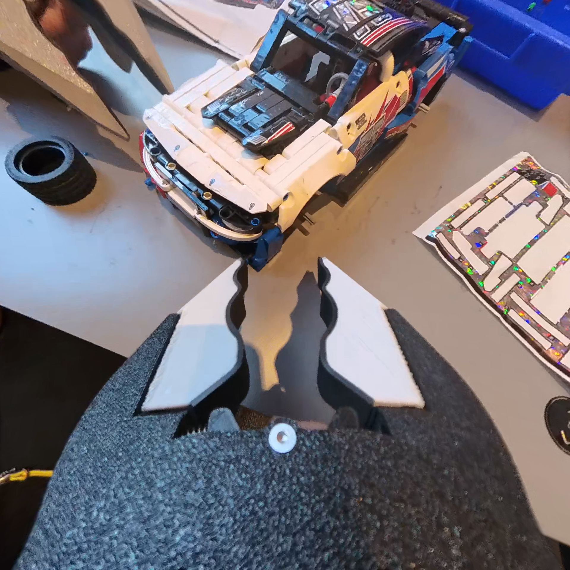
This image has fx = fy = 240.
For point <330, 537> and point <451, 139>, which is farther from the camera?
point <451, 139>
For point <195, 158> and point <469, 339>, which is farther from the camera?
point <469, 339>
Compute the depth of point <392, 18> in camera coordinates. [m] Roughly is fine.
0.16
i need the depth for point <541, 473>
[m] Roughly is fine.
0.14
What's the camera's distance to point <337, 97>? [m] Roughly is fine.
0.15
